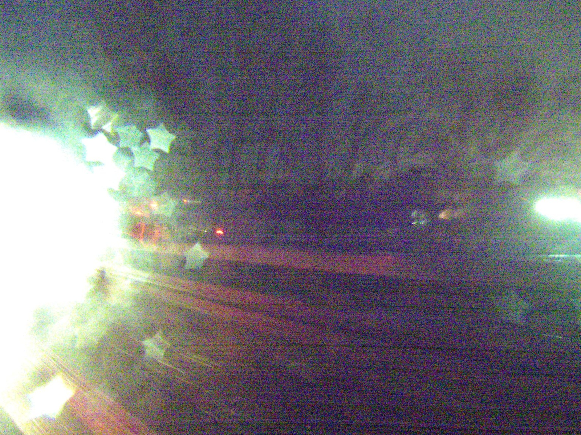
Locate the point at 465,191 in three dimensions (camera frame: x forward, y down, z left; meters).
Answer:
(14.45, -0.99, -6.73)

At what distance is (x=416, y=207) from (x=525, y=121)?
15912mm

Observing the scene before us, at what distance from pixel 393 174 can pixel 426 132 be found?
4.39 meters

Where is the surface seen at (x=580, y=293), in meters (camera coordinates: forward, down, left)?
(19.80, 3.86, -14.98)

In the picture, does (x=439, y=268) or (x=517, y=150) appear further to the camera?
(x=439, y=268)

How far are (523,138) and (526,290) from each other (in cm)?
977

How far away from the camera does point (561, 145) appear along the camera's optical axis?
13.3 m

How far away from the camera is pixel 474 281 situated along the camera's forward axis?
79.5ft

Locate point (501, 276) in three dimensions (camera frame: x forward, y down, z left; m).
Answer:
(28.70, 4.37, -15.99)

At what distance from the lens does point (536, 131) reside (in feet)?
45.2

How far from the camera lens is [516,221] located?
15.1 metres

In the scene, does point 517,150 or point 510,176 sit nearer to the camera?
point 517,150

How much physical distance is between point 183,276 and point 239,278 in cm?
313

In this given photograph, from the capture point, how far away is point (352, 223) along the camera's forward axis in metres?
21.6

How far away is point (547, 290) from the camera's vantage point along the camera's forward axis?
68.5 ft

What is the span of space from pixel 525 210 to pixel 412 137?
546cm

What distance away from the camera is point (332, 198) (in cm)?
1586

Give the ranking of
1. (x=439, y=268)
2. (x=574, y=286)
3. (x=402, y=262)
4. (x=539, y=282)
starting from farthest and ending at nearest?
(x=402, y=262)
(x=439, y=268)
(x=539, y=282)
(x=574, y=286)

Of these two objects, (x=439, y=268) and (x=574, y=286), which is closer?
(x=574, y=286)

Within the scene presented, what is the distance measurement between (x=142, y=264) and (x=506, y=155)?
1630 centimetres

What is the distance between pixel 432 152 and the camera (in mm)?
14292

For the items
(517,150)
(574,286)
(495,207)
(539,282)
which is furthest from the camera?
(539,282)

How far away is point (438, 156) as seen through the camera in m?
15.2
